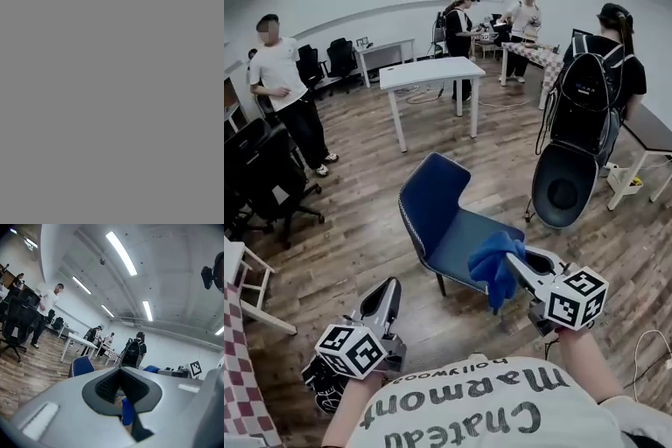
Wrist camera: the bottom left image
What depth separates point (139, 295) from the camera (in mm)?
2659

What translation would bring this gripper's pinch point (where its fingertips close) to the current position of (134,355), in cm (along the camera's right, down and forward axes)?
(35.2, 27.9, 91.0)

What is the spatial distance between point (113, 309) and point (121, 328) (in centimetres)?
161.3

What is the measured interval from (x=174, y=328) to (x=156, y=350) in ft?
5.827

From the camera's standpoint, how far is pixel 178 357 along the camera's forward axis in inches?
93.97

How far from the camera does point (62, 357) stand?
1.520 metres

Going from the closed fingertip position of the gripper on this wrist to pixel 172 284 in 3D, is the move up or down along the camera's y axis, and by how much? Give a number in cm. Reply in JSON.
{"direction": "up", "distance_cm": 191.8}

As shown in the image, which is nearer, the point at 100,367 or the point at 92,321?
the point at 100,367

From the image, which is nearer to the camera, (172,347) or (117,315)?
(172,347)

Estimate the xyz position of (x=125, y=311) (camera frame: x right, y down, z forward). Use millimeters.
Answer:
(891, -1668, 4284)

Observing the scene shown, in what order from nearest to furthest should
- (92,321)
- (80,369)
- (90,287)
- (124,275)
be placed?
1. (80,369)
2. (124,275)
3. (90,287)
4. (92,321)

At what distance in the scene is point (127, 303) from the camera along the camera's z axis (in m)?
3.475

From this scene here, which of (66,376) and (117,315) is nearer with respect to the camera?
(66,376)

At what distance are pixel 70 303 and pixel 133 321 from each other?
4.290 m

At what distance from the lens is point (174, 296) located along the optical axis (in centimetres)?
173.2

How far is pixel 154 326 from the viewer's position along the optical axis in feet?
12.184

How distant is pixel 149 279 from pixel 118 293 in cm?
164.3

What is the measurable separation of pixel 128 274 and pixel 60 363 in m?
3.663

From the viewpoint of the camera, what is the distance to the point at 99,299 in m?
4.196

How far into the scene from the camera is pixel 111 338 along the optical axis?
4040 mm

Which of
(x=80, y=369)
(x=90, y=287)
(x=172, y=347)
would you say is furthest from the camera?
(x=90, y=287)

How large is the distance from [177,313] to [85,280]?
5.099 m

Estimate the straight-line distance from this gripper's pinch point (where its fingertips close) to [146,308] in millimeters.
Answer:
2643

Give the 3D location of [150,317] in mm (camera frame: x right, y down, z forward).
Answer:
(1680, -802, 2535)

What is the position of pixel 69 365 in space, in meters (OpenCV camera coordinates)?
(-1.161, 0.799, 1.591)

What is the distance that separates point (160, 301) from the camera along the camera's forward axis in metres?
2.348

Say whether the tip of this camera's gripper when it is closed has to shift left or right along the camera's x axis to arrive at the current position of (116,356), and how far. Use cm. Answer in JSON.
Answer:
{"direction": "right", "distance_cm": 16.5}
